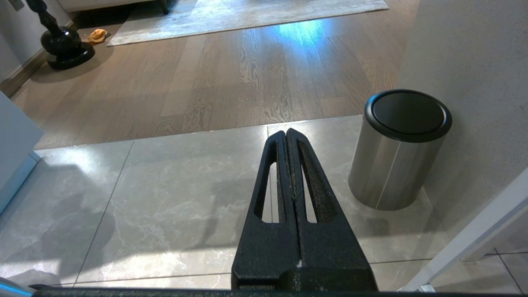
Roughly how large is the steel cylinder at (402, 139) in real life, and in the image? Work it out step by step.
Physical span ≈ 35.9 cm
Endpoints: (387, 209), (413, 90)
Span in the image = sqrt((413 - 387)^2 + (209 - 90)^2) = 122 px
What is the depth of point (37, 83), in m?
1.569
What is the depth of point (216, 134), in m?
1.115
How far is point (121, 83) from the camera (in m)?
1.467
